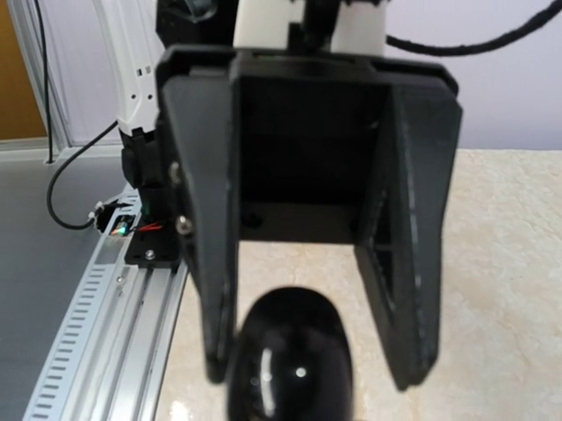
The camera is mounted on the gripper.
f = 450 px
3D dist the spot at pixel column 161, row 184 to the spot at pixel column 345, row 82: 44.5 cm.
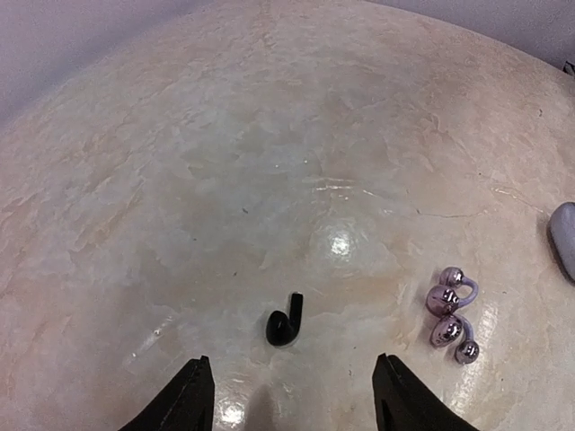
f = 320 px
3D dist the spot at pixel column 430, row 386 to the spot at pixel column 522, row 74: 45.6 cm.
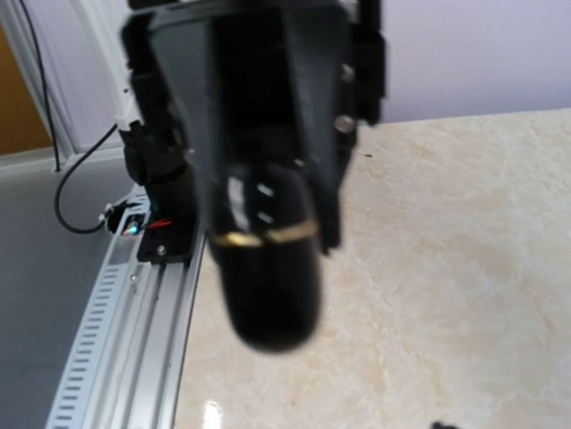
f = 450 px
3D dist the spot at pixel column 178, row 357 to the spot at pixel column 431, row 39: 59.6 cm.
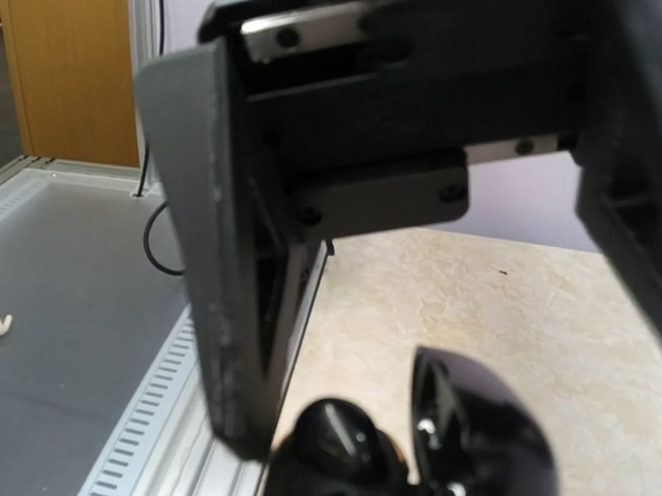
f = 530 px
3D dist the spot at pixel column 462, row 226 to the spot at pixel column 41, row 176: 68.3 cm.
